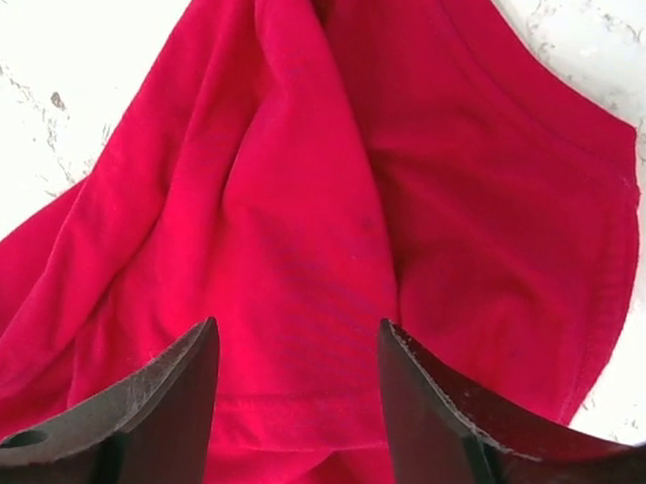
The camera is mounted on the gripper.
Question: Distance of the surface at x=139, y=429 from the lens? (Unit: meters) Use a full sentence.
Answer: The surface at x=139, y=429 lies at roughly 0.078 m from the camera.

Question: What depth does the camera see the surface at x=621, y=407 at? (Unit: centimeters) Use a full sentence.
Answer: The distance from the camera to the surface at x=621, y=407 is 19.4 cm.

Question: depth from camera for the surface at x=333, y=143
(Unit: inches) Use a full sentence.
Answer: Seen from the camera, the surface at x=333, y=143 lies at a depth of 8.0 in.

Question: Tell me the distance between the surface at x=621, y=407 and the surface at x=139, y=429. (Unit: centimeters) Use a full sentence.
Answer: The vector from the surface at x=621, y=407 to the surface at x=139, y=429 has a length of 18.1 cm.

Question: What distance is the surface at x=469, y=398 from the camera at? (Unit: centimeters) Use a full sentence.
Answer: The z-distance from the camera to the surface at x=469, y=398 is 9.2 cm.

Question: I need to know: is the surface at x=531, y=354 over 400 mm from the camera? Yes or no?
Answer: no

